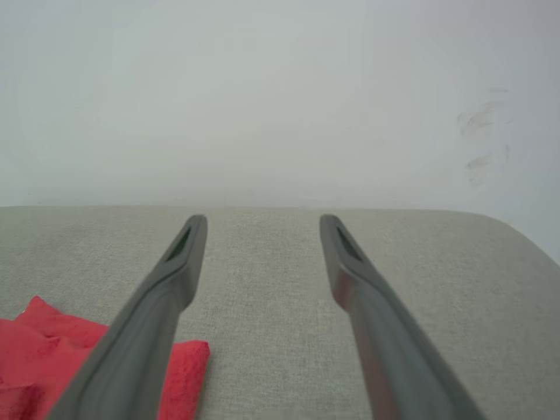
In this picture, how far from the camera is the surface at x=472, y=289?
0.326 metres

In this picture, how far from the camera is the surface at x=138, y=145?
0.640 metres

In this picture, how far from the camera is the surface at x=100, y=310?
0.294 metres

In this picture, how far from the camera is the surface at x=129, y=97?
0.587 metres

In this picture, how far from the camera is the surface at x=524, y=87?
0.527 metres

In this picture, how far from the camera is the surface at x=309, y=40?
0.516 metres

